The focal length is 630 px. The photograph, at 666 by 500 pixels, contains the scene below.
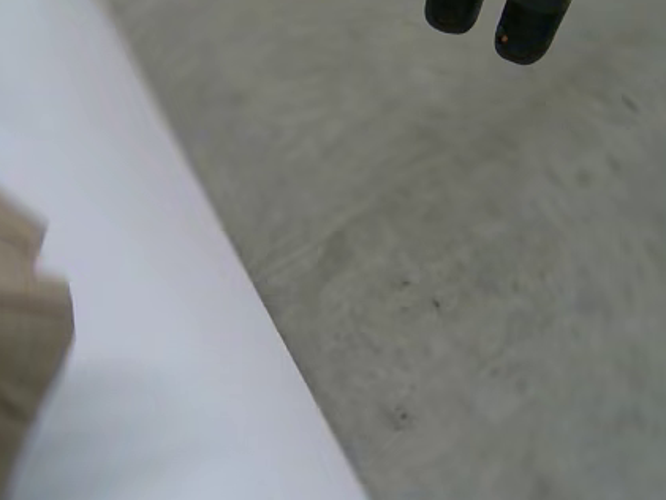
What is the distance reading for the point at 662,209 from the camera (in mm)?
583

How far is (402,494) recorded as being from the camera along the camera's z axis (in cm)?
64.7

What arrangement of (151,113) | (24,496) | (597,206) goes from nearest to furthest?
(24,496) < (597,206) < (151,113)

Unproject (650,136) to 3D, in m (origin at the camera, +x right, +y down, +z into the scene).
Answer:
(0.286, -0.104, 0.590)

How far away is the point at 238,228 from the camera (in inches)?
29.00

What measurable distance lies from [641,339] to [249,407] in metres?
0.35

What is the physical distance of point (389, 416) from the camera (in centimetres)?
65.7

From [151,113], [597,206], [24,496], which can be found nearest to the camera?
[24,496]

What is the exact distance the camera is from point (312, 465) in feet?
2.02

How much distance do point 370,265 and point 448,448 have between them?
194 mm

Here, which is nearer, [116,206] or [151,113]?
[116,206]

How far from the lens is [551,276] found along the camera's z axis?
61.2 cm

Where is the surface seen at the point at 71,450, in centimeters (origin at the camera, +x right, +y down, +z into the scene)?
(-17.9, 13.8, 42.1)

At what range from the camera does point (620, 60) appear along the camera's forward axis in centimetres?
60.3

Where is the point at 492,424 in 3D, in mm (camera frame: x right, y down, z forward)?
(149, 163, 622)

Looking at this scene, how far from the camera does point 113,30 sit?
0.82 metres

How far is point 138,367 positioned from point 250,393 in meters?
0.13

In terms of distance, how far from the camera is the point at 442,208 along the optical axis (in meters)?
0.65

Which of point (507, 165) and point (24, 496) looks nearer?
point (24, 496)

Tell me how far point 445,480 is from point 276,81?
469 millimetres

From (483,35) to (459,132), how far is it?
10.4 centimetres

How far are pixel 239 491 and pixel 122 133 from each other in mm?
403
